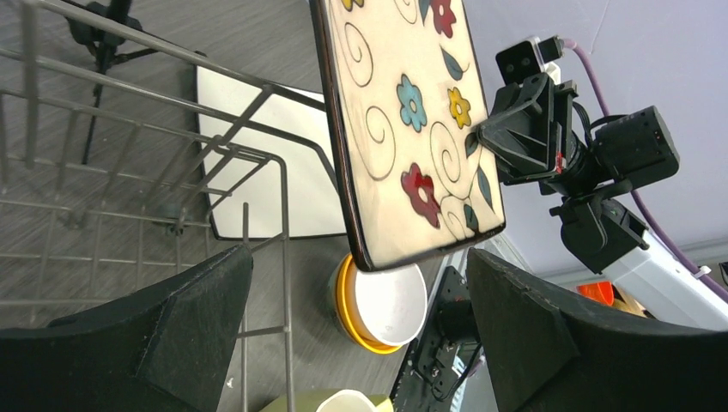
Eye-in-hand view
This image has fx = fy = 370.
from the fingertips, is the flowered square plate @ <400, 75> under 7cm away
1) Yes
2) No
2) No
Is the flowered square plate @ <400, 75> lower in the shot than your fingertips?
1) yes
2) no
2) no
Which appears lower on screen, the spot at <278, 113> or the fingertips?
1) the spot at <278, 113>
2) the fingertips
2) the fingertips
